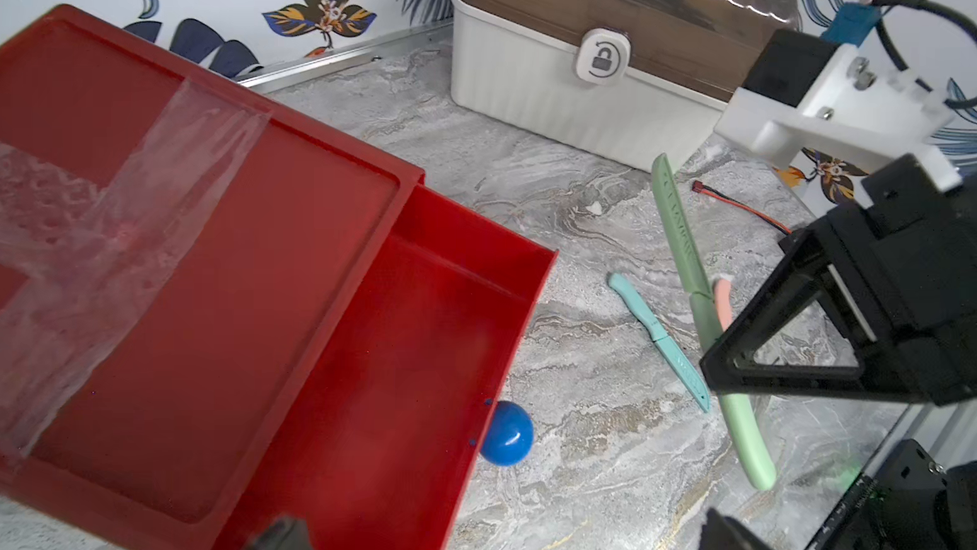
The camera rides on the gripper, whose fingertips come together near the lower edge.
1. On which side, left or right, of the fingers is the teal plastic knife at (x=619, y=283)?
Right
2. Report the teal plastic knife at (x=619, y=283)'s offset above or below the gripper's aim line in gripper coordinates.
4.3 inches down
